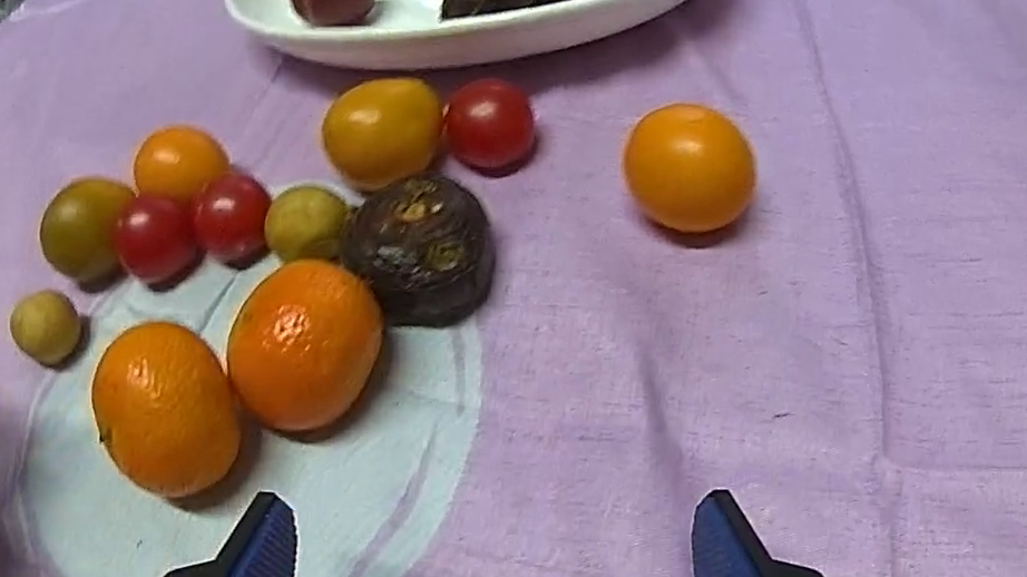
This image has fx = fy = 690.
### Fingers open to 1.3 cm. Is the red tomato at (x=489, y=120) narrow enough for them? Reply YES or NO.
NO

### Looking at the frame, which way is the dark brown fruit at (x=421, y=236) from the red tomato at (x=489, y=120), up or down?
Down

